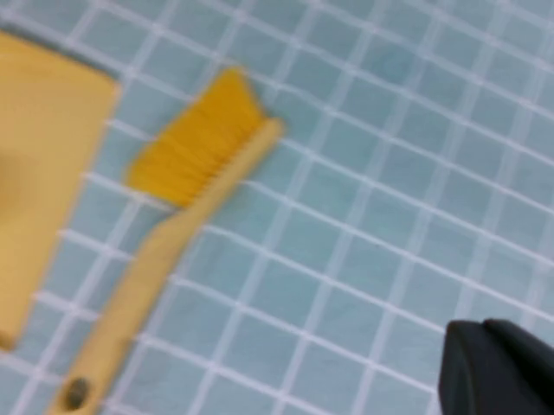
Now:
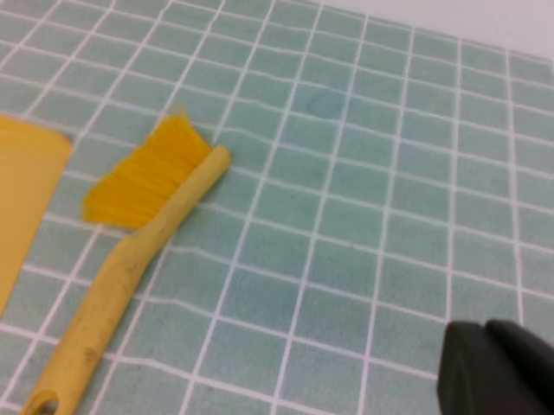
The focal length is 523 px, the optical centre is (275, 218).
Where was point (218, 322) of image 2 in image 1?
[242, 313]
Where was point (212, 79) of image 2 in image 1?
[275, 13]
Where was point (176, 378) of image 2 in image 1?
[197, 366]
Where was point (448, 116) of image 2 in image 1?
[524, 98]
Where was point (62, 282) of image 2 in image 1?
[103, 251]
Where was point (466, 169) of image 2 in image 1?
[524, 171]
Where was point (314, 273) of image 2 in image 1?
[340, 271]
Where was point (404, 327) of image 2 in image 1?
[415, 340]
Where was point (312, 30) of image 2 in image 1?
out of view
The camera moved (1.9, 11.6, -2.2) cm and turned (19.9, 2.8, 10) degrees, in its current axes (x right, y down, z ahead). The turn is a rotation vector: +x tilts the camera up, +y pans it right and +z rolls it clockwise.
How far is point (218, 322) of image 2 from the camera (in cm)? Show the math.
In image 1: (242, 313)
Lens distortion: small
With the camera's turn undone = (242, 313) rotated by (-19.9, -2.8, -10) degrees = (247, 530)
Disparity in y = 530 - 322 = 208 px
Pixels from centre = 530 - 218 = 312 px
Depth = (focal length * move down - pixels from centre * move ahead) / disparity = (523 * 11.6 - 312 * (-2.2)) / 208 = (6066.8 - (-686.4)) / 208 = 6753.2 / 208 = 32.5 cm
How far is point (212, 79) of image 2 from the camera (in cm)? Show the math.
In image 1: (275, 13)
Lens distortion: small
With the camera's turn undone = (275, 13) rotated by (-19.9, -2.8, -10) degrees = (232, 208)
Disparity in y = 208 - 79 = 129 px
Pixels from centre = 208 - 218 = -10 px
Depth = (focal length * move down - pixels from centre * move ahead) / disparity = (523 * 11.6 - (-10) * (-2.2)) / 129 = (6066.8 - 22) / 129 = 6044.8 / 129 = 46.9 cm
